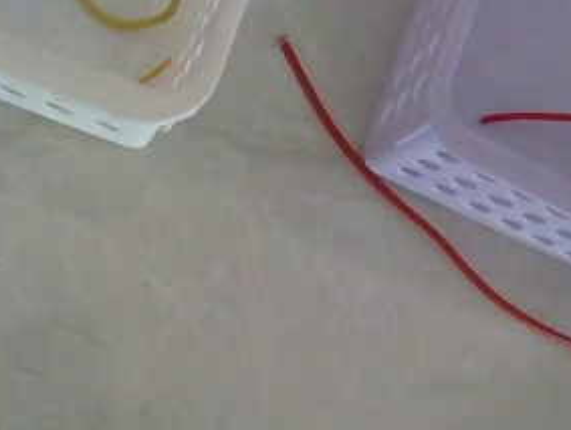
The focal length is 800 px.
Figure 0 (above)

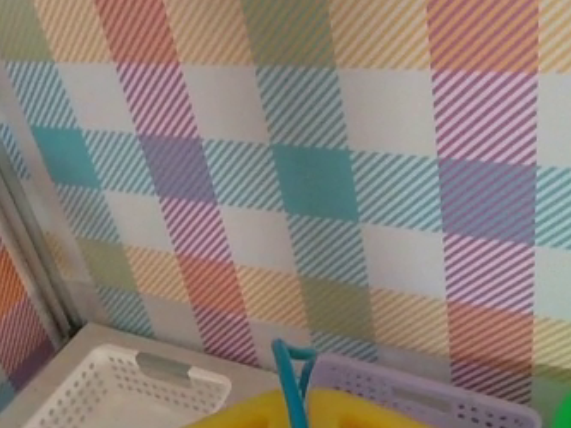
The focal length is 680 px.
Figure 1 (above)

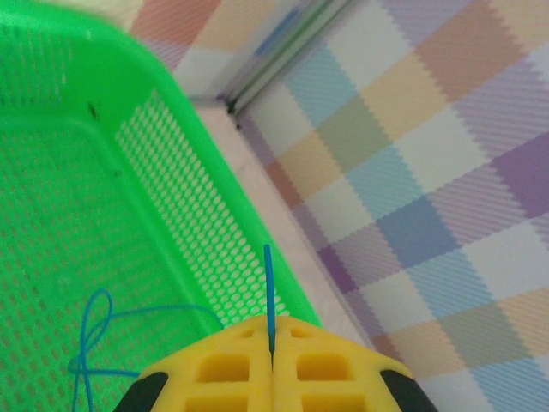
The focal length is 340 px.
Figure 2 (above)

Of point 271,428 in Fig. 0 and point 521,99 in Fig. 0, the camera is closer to point 271,428 in Fig. 0.
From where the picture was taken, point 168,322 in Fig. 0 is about 27 cm away.
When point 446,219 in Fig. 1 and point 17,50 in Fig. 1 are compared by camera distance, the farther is point 17,50 in Fig. 1.
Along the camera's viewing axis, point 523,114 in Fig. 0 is 32 cm out.
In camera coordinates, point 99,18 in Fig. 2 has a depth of 29 cm.
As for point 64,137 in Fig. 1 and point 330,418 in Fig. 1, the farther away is point 64,137 in Fig. 1.
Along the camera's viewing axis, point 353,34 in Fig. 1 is 58 cm out.
